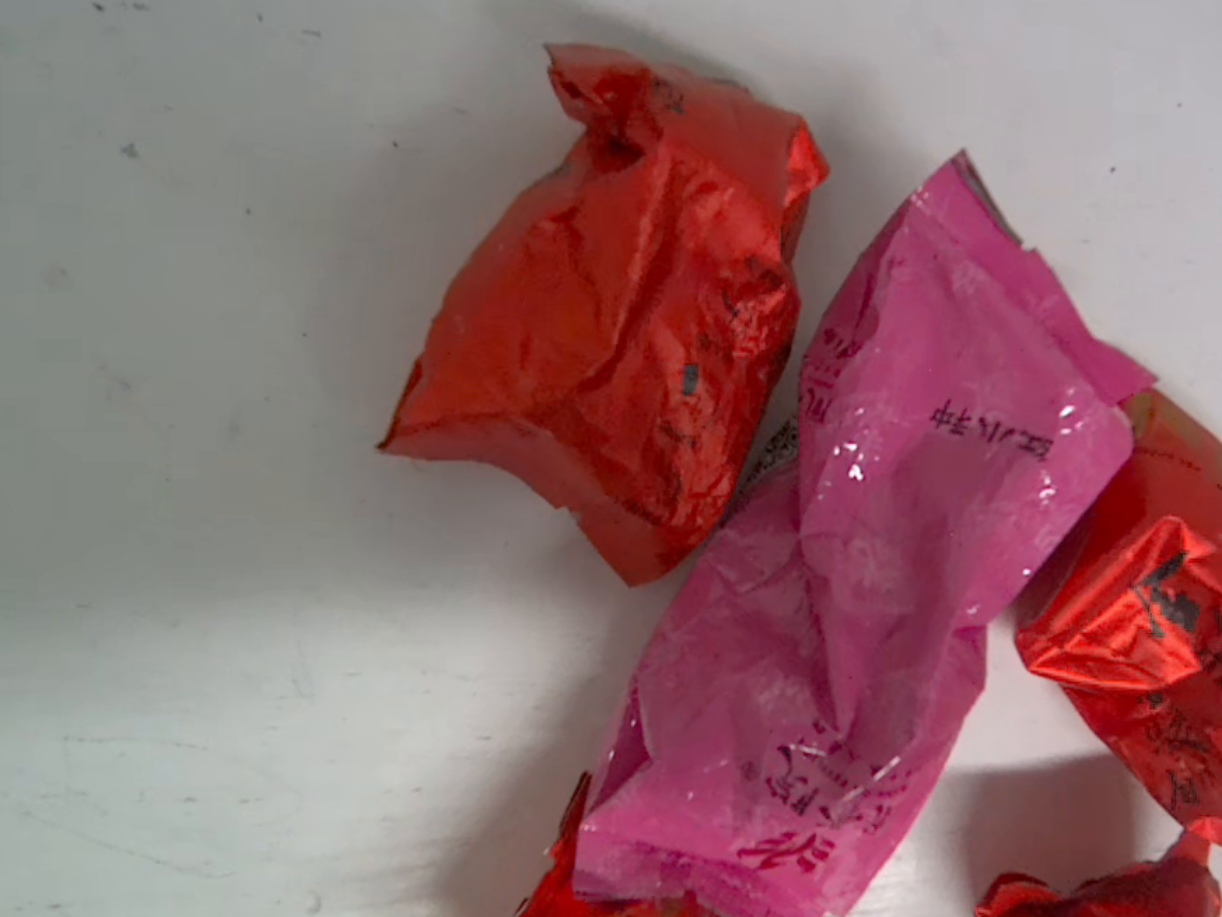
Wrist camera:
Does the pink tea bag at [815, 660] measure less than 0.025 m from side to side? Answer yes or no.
No
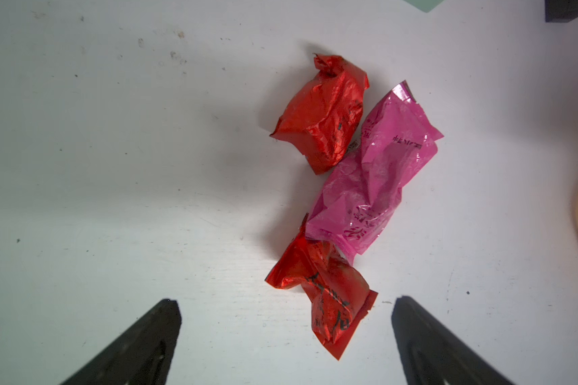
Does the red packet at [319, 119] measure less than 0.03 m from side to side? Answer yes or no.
No
